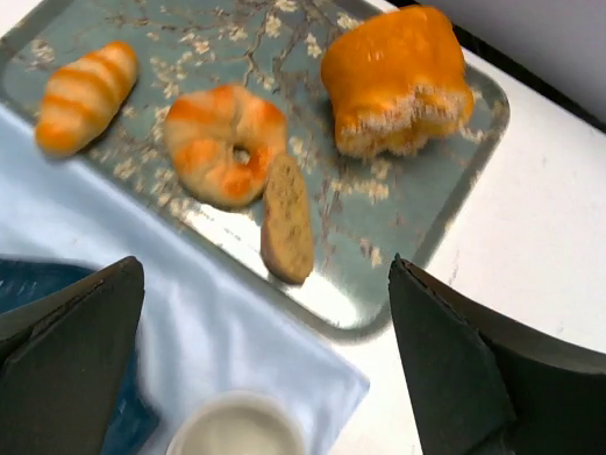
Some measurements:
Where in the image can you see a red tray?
red tray not found
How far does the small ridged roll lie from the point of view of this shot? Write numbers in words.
thirty-eight centimetres
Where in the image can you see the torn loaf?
x=394, y=77
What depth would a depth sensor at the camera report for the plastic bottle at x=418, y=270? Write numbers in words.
plastic bottle not visible
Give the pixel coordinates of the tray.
x=460, y=183
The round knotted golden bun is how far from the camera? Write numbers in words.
thirty-eight centimetres
